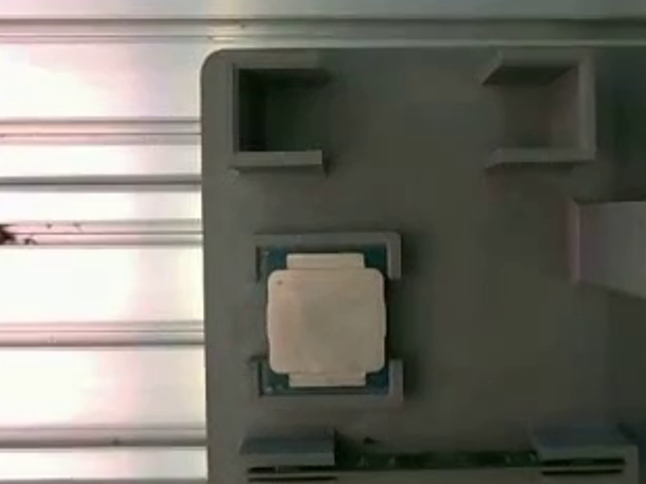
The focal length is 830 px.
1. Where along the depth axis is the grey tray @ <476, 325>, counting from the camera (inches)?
12.5 in.
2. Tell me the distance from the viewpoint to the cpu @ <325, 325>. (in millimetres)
303 mm.
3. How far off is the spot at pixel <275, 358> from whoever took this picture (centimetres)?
30.4 cm.
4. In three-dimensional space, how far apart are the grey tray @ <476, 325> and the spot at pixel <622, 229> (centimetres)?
8.1 cm.
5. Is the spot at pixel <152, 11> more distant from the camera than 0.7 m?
No.
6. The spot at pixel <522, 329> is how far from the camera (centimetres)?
31.6 cm.
